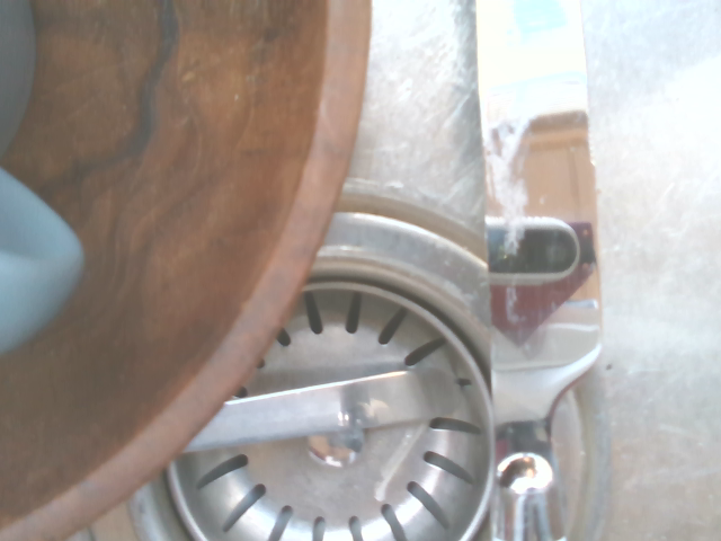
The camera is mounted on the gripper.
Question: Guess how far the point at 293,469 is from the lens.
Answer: Relative to the camera, the point at 293,469 sits at a depth of 17.0 cm.

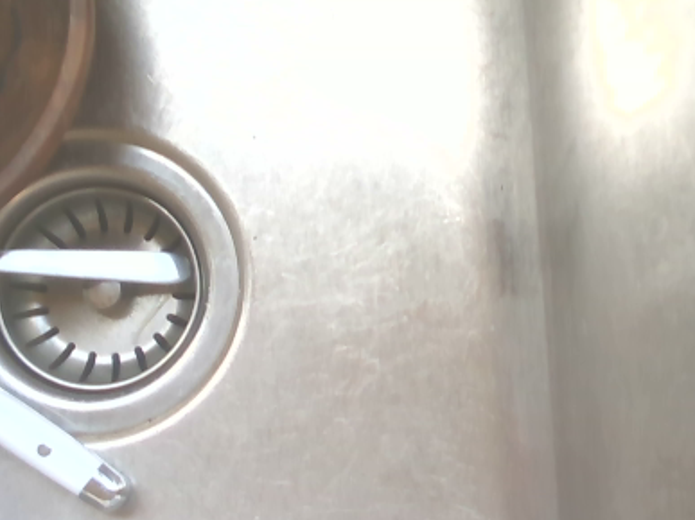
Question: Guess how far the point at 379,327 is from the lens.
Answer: Relative to the camera, the point at 379,327 sits at a depth of 40.7 cm.

